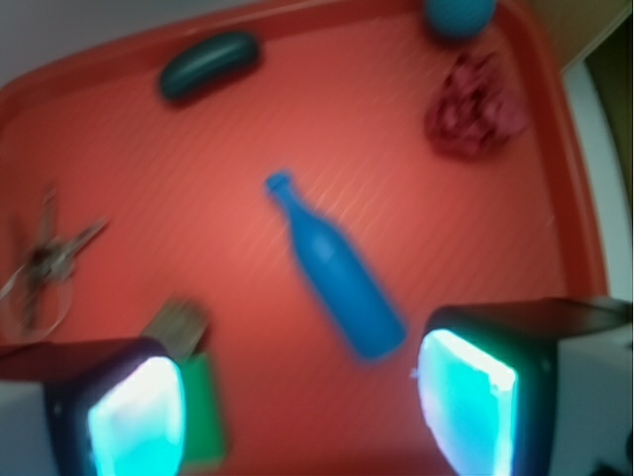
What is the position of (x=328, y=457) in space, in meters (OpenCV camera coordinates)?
(0.016, 0.127, 0.188)

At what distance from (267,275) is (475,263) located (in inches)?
4.88

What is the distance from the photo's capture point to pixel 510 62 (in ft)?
0.64

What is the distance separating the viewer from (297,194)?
0.18 m

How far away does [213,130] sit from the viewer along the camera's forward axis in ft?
0.69

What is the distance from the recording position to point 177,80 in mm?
200

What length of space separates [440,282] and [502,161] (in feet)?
0.27

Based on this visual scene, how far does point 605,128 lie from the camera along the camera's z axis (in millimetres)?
189

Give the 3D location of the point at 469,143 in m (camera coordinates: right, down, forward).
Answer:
(0.094, -0.056, 0.179)

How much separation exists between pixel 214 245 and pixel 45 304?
0.13 m

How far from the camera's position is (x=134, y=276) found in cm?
20.7

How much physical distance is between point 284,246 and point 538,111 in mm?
174

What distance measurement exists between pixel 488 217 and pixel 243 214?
0.488 feet

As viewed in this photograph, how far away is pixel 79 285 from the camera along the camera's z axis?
21.0 centimetres

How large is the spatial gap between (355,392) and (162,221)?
0.16m

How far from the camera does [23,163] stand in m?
0.22

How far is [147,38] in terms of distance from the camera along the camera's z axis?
211mm

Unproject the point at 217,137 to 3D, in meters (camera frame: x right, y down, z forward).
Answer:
(-0.054, -0.068, 0.210)
